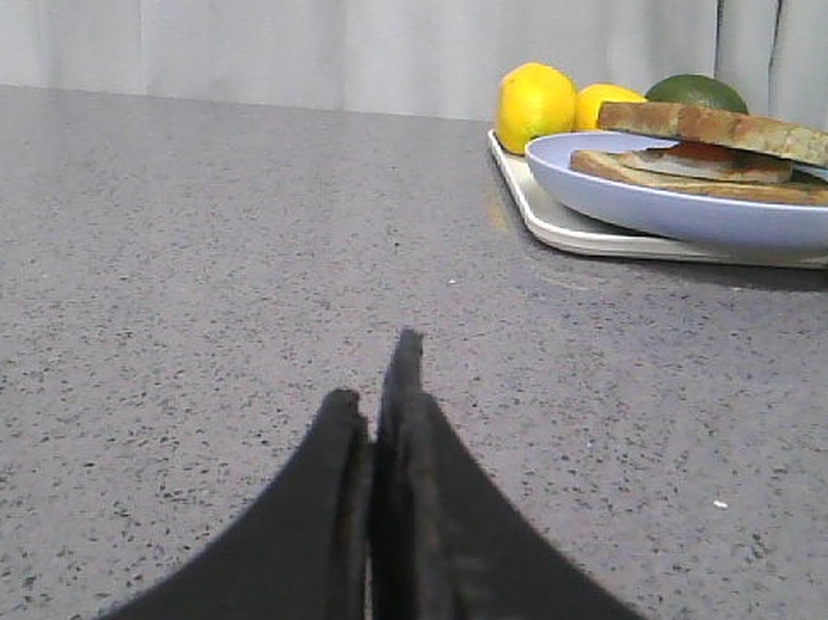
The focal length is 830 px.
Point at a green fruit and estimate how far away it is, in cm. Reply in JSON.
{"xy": [687, 87], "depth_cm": 64.6}
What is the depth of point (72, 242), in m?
0.43
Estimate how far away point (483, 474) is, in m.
0.10
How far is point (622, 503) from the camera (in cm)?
26.1
